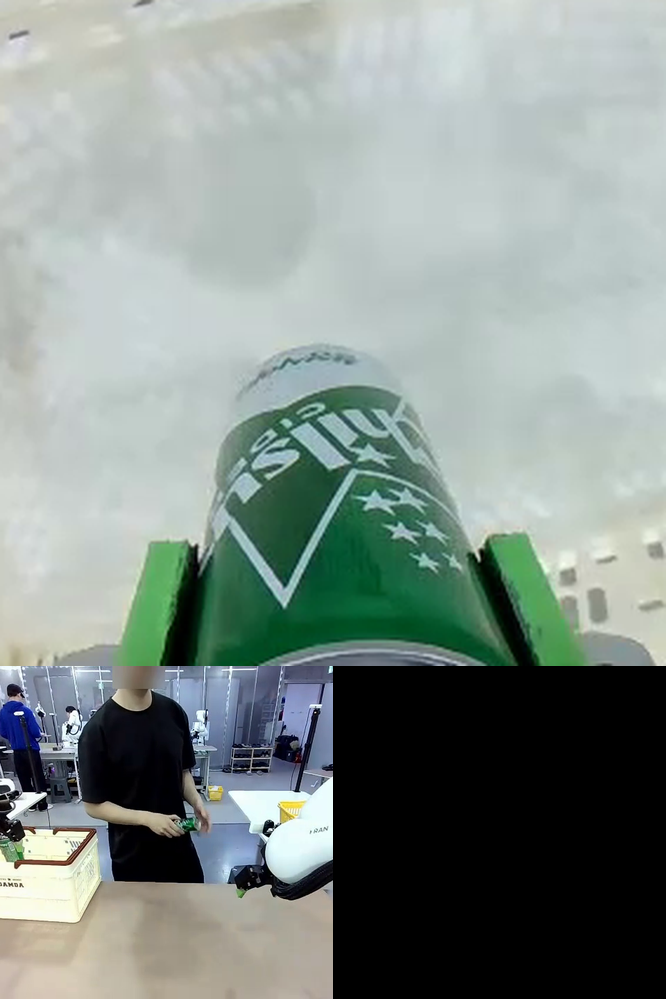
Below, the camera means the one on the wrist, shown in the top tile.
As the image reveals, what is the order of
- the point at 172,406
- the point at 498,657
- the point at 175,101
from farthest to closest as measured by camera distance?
the point at 172,406 > the point at 175,101 > the point at 498,657

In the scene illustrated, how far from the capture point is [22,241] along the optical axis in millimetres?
306

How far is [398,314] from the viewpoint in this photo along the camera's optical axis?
327 mm

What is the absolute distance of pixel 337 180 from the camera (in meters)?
0.315

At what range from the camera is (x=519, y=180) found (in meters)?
0.323

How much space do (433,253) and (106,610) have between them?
19.8 centimetres

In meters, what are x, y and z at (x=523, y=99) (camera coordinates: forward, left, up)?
(0.318, -0.074, 0.091)

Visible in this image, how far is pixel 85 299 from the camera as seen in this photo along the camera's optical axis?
0.313 metres

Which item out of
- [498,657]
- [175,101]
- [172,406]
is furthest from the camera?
[172,406]

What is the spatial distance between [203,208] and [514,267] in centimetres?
12.2

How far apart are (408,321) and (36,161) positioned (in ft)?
0.505

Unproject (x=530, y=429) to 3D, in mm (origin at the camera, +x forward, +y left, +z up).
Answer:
(342, -81, -39)

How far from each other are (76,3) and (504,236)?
18.4 cm

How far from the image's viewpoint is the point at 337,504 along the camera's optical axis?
0.130 m

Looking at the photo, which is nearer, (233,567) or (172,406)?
(233,567)

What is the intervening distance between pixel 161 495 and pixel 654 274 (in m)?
0.220

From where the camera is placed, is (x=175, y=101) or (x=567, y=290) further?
(x=567, y=290)

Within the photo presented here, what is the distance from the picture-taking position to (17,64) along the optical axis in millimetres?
283

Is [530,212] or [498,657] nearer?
[498,657]

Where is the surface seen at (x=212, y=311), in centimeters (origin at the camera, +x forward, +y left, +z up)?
(31.9, 4.5, 0.8)

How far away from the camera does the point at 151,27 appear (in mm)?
282

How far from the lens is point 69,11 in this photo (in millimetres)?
225

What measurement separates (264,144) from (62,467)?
0.483 feet
